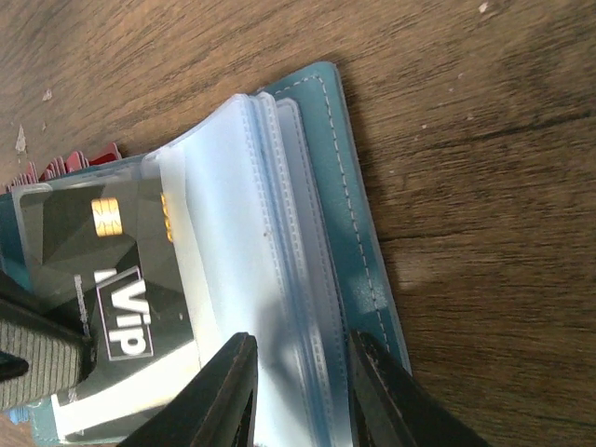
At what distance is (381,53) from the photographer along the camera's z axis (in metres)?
0.09

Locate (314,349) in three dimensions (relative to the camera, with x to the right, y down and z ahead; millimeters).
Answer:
(5, 32, 92)

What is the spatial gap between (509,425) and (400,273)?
0.04m

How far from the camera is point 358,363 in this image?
0.08 metres

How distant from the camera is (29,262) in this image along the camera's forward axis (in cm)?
11.7

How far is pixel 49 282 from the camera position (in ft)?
0.38

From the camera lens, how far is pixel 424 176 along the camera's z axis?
8.6cm

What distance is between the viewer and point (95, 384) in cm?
11.7

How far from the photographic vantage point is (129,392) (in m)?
0.12

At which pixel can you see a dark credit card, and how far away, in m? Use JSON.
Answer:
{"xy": [103, 270], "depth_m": 0.117}

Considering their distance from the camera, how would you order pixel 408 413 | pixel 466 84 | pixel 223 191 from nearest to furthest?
1. pixel 408 413
2. pixel 466 84
3. pixel 223 191

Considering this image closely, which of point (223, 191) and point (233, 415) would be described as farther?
point (223, 191)

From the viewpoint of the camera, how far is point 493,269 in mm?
80

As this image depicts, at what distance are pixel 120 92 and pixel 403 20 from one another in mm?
118

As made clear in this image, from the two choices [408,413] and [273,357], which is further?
[273,357]

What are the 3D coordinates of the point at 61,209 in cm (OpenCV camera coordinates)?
(-7.5, -0.5, 11.5)
